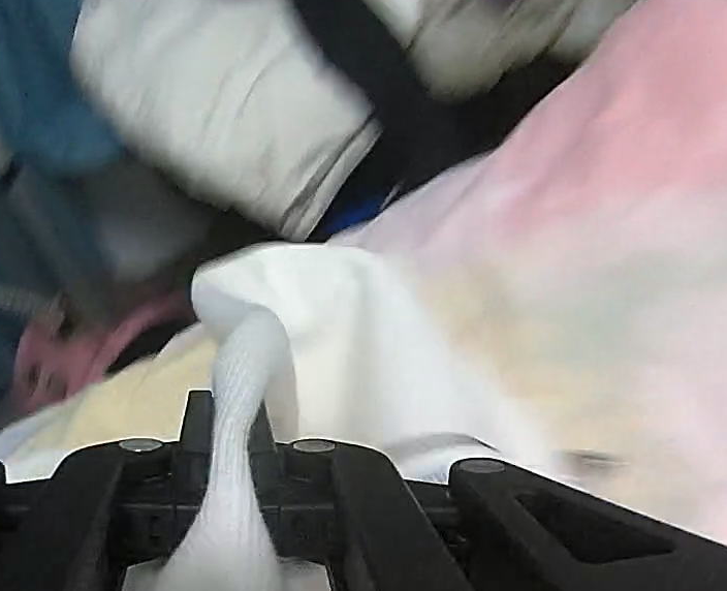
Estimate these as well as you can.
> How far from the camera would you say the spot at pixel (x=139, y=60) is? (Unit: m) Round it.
Approx. 0.95m
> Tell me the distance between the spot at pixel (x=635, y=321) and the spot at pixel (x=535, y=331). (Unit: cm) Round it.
Approx. 5cm
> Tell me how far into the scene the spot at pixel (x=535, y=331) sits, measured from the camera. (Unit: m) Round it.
Approx. 0.40m
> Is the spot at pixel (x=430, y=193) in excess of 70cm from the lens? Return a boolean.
False
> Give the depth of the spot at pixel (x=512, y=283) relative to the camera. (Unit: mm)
Approx. 428mm
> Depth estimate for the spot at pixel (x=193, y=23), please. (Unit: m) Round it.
Approx. 0.96m
